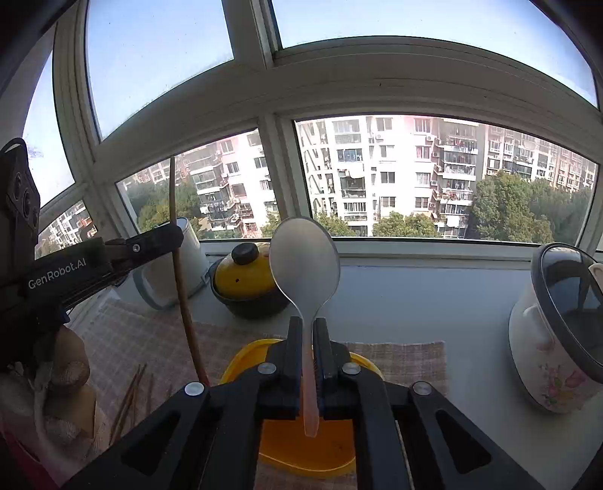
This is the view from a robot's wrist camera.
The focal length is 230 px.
distance camera to the translucent white spoon at (304,259) (m):
0.146
the yellow bin at (305,448) depth (m):
0.228
depth difference (the surface at (191,307) farther than the surface at (223,394)) (m):
0.420
